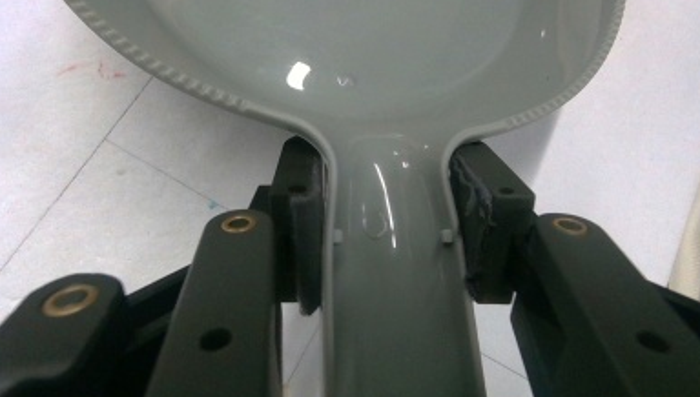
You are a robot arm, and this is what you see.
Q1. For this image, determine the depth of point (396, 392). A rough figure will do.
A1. I'd estimate 8 centimetres.

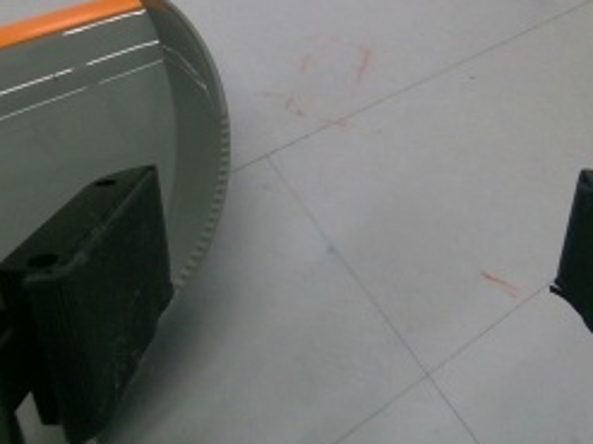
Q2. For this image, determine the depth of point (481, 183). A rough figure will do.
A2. I'd estimate 19 centimetres.

